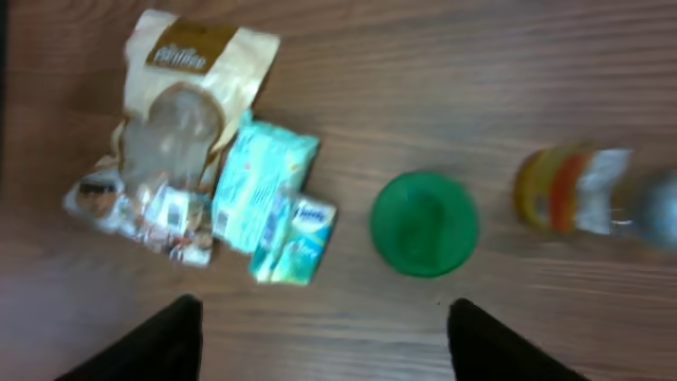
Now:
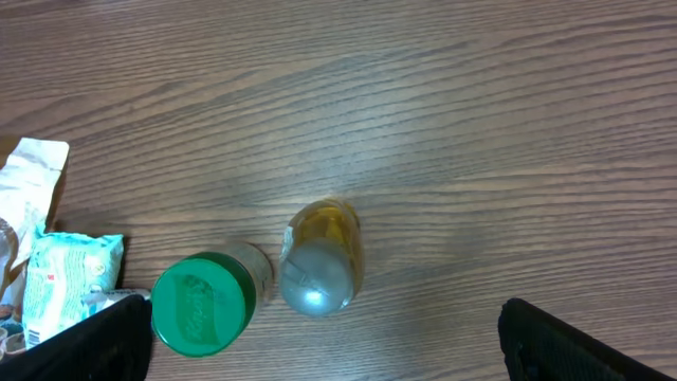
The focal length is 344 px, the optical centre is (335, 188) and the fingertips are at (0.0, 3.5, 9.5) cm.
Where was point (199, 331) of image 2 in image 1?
[418, 251]
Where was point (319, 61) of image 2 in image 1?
out of view
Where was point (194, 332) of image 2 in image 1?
[412, 251]
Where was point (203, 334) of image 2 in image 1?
[422, 255]
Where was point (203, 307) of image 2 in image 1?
[428, 227]
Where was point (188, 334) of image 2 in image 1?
[407, 252]
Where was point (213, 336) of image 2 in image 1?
[432, 258]
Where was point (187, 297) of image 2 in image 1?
[413, 213]
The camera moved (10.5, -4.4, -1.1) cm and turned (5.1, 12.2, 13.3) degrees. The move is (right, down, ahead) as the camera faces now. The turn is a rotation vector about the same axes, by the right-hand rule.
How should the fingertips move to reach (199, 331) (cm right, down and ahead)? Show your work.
Same point in image 1: (418, 251)
Lens distortion: small
With the camera's turn undone = (418, 251) rotated by (-5.1, -12.2, -13.3) degrees = (360, 268)
Parallax in x = 360 − 199 = 161 px
Pixels from centre = 360 − 335 = 25 px
Depth = (focal length × move right − pixels from centre × move ahead) ÷ parallax = (344 × 10.5 − 25 × (-1.1)) ÷ 161 = (3612 − (-27.5)) ÷ 161 = 3639.5 ÷ 161 = 22.6 cm
Right of the camera = (x − centre x) × depth ÷ focal length = (199 − 335) × 22.6 ÷ 344 = -8.9 cm
Down from the camera = (y − centre y) × depth ÷ focal length = (331 − 188) × 22.6 ÷ 344 = 9.4 cm
Offset = (right, down, depth) − fingertips = (-8.9, 9.4, 22.6) − (0.0, 3.5, 9.5) = (-8.9, 5.9, 13.1) cm
Between the fingers? no
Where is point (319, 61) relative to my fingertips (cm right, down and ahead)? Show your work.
Same point in image 1: out of view, so can't triangulate
Estimated depth ≈ 30.8 cm
Right of the camera = (x − centre x) × depth ÷ focal length = (319 − 335) × 30.8 ÷ 344 = -1.4 cm
Down from the camera = (y − centre y) × depth ÷ focal length = (61 − 188) × 30.8 ÷ 344 = -11.4 cm
Offset = (right, down, depth) − fingertips = (-1.4, -11.4, 30.8) − (0.0, 3.5, 9.5) = (-1.4, -14.9, 21.3) cm
Between the fingers? no
